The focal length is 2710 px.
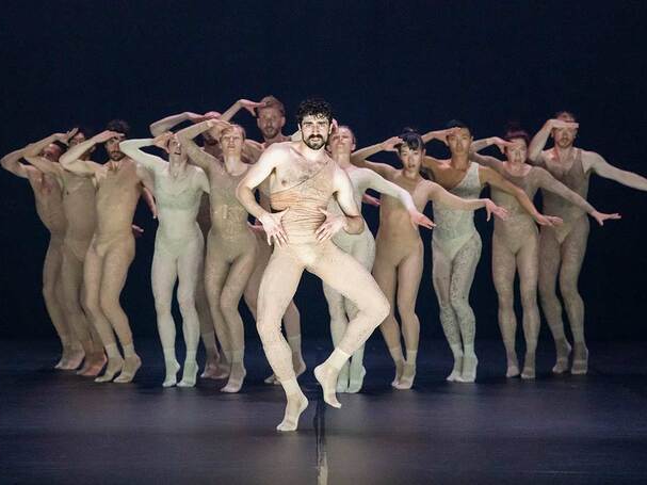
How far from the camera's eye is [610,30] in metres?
22.9

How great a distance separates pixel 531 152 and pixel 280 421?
4.92 meters

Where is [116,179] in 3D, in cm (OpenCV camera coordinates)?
(-133, -41, 1748)

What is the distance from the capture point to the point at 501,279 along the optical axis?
17.7 metres

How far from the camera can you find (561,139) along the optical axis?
714 inches

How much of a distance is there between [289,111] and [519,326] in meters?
3.45

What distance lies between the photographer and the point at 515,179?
58.6 feet

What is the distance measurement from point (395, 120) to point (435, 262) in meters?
5.61

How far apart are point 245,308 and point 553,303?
6510 mm

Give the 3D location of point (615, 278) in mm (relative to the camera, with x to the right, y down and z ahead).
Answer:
(2556, 317, 23720)

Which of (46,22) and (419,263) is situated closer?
(419,263)

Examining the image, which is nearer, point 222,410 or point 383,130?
point 222,410

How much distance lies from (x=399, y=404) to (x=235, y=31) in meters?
8.47

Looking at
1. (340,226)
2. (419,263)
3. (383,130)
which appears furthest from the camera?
(383,130)

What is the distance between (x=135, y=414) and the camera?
14.3m

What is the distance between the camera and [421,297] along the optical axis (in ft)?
78.7

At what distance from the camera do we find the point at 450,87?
2300cm

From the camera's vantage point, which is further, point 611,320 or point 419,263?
point 611,320

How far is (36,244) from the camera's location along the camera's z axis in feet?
79.4

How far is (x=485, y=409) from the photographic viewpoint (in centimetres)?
1466

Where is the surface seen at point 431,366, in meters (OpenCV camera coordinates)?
(0.77, 0.89, 19.50)

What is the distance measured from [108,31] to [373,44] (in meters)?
2.28

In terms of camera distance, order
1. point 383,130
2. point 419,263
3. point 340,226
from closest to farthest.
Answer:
point 340,226 → point 419,263 → point 383,130
